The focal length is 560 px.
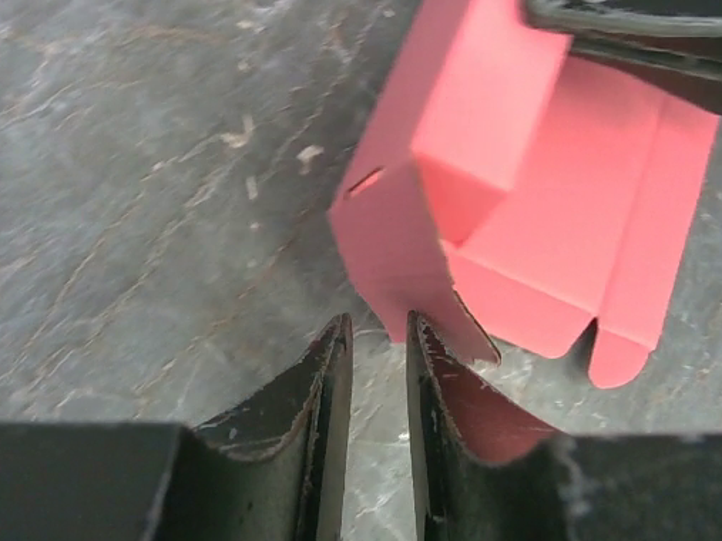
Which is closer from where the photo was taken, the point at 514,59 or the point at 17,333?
the point at 514,59

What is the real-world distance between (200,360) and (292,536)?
126 millimetres

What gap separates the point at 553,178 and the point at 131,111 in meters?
0.149

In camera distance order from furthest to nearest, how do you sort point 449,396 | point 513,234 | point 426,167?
1. point 513,234
2. point 426,167
3. point 449,396

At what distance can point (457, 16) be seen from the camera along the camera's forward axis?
125mm

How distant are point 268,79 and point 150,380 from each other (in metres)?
0.108

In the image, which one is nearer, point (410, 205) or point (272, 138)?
point (410, 205)

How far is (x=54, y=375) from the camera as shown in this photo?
0.173m

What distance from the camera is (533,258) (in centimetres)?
20.0

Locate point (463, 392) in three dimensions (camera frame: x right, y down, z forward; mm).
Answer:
(17, 20, 94)

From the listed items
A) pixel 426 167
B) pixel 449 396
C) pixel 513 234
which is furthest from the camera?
pixel 513 234

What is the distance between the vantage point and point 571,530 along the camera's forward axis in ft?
0.108

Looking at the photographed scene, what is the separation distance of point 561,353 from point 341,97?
12.2cm

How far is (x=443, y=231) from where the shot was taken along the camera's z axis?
0.452 feet

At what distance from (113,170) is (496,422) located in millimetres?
152

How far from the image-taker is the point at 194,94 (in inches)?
7.44

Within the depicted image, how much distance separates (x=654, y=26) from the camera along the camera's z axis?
0.116m

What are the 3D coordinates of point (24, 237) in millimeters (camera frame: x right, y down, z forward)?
(-104, -10, 175)

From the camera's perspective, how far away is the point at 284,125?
193 millimetres

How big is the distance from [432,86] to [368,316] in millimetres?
93

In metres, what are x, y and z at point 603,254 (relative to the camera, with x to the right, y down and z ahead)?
(0.090, -0.006, 0.204)

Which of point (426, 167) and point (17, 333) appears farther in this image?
point (17, 333)

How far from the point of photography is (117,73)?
0.185 m
